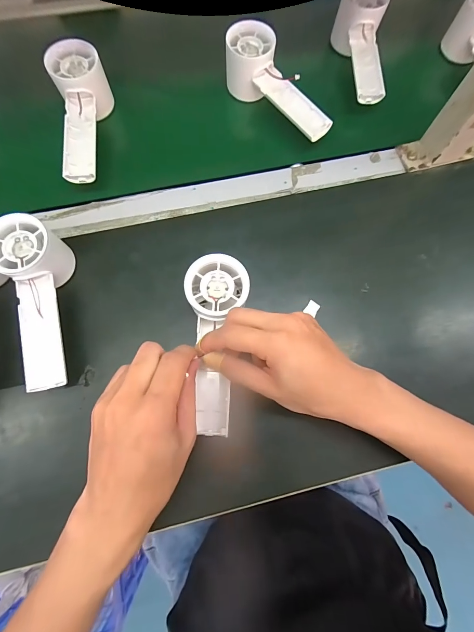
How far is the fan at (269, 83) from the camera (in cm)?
35.3
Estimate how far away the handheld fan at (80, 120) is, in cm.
33.6
